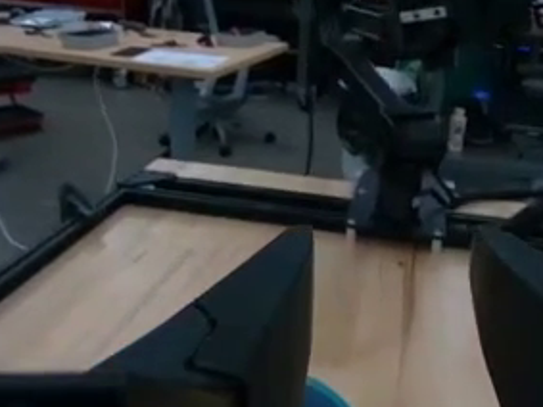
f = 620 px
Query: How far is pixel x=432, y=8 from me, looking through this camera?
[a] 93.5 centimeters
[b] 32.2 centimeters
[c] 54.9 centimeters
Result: [c]
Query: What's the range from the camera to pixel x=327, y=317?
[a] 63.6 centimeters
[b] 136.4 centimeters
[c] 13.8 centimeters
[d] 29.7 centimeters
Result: [a]
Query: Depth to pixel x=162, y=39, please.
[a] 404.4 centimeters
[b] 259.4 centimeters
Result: [b]
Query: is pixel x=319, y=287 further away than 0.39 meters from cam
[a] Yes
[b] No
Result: [a]
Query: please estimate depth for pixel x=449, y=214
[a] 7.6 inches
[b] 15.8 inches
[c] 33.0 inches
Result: [c]
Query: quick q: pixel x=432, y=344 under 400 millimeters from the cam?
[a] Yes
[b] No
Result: [b]
